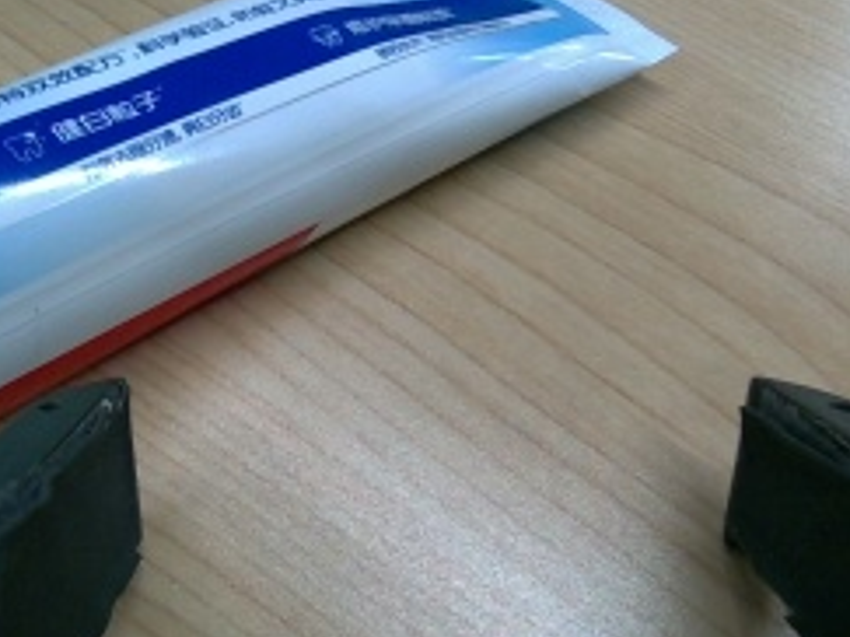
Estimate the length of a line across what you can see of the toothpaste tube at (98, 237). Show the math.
True size ≈ 3.7 cm
Edges: (16, 84), (147, 328)
Size in pixels = √((147 - 16)² + (328 - 84)²) = 277 px
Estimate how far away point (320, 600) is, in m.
0.100
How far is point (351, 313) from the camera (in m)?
0.121
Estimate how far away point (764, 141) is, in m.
0.137
